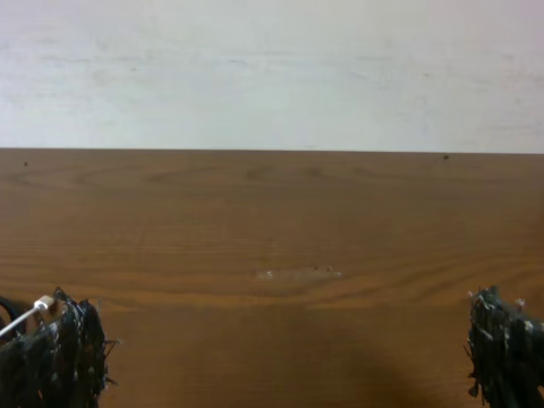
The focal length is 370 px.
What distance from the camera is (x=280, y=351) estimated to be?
0.283m

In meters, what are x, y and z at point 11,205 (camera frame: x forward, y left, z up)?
(0.455, 0.319, -0.002)

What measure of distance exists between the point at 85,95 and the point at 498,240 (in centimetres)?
59.4

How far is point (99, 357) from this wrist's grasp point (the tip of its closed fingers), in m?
0.047

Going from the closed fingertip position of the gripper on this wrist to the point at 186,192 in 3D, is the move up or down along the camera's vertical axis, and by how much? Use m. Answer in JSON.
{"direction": "up", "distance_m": 0.050}

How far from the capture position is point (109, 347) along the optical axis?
0.285 meters

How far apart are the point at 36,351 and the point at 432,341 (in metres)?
0.291

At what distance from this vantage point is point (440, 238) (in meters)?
0.410

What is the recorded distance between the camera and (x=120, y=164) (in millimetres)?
555

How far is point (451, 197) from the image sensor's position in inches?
19.25

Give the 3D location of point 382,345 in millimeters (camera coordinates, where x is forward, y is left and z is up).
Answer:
(288, -87, -112)

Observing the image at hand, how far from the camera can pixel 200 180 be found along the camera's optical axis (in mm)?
517

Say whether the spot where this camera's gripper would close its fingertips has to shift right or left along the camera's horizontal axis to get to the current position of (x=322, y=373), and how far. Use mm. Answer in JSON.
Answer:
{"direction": "right", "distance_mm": 35}

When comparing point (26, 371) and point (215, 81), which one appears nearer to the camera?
point (26, 371)

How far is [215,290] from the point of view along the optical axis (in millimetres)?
338

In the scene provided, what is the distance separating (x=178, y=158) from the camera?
0.579 metres

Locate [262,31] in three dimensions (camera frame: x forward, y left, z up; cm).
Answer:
(52.2, 1.3, 24.7)

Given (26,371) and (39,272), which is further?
(39,272)

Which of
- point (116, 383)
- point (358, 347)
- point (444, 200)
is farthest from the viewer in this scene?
point (444, 200)

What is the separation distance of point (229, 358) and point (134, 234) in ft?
0.644

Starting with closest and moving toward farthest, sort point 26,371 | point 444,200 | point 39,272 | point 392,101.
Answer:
point 26,371, point 39,272, point 444,200, point 392,101

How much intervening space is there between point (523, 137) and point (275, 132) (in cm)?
42.8

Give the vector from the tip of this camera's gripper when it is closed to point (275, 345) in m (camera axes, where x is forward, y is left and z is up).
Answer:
(0.194, -0.001, -0.076)

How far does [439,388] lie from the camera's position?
0.847 ft

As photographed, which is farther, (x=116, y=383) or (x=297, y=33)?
(x=297, y=33)

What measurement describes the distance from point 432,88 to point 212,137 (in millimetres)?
359

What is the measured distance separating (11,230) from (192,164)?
241mm
